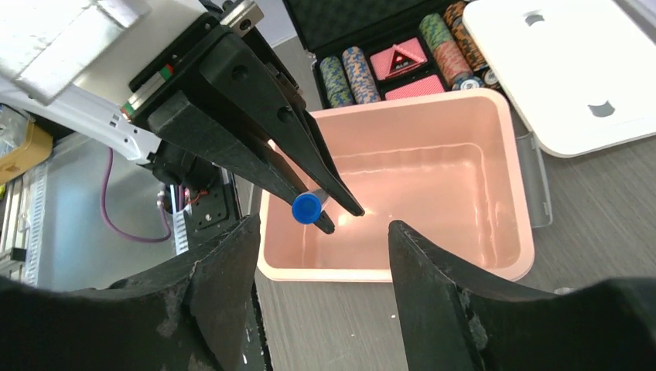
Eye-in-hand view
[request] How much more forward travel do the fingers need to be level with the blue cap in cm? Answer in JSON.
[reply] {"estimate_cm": 0.5}
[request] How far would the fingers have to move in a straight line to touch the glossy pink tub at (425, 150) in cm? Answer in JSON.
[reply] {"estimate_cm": 37.3}
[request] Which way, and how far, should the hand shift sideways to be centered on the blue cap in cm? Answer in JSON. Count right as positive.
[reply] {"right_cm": -0.7}
